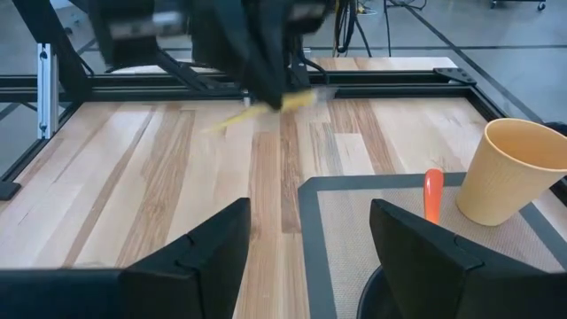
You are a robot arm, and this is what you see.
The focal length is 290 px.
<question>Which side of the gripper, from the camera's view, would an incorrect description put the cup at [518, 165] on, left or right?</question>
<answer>left</answer>
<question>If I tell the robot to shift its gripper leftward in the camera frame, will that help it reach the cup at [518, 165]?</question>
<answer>no</answer>
